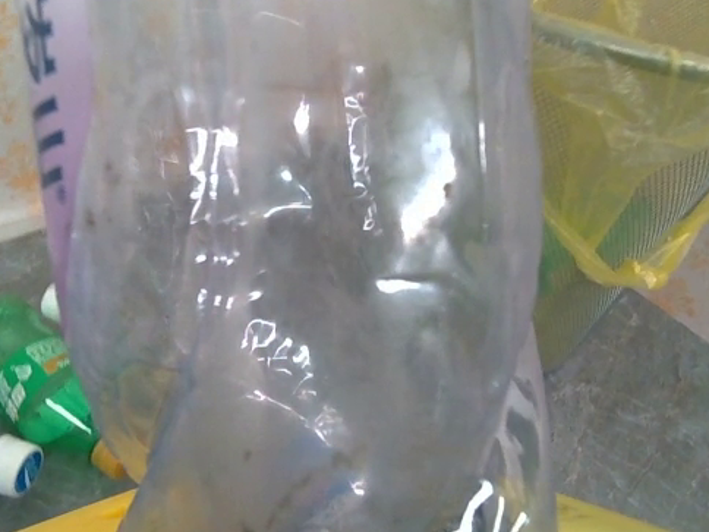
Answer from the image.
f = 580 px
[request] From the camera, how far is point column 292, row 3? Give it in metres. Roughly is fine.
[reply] 0.08 m.
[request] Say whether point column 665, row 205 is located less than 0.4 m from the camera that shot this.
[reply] Yes.
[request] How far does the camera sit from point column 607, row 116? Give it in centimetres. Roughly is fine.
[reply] 27 cm.
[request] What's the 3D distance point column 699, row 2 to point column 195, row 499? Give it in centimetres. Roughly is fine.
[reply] 50 cm.
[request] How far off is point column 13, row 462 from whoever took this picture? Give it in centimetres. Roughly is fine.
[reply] 31 cm.
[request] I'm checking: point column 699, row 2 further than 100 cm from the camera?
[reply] No.
